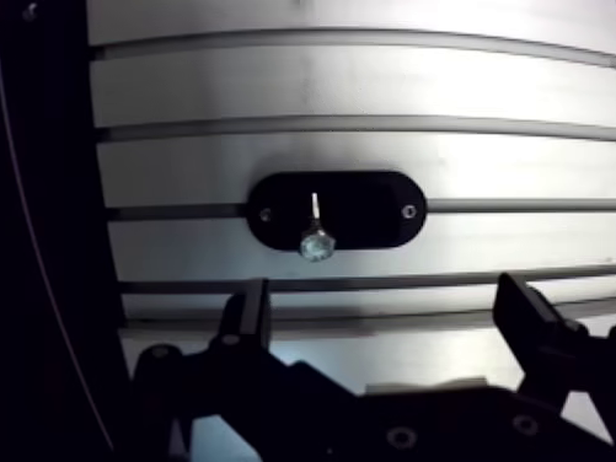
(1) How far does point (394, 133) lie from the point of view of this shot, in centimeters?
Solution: around 26.6 centimeters
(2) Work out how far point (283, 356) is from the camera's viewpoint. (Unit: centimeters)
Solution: around 29.6 centimeters
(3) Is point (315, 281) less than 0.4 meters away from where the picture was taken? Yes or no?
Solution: yes
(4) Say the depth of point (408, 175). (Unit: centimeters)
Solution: around 27.4 centimeters
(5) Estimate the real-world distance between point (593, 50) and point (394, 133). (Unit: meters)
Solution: around 0.149 meters
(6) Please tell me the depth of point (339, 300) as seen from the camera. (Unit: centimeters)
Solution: around 29.9 centimeters
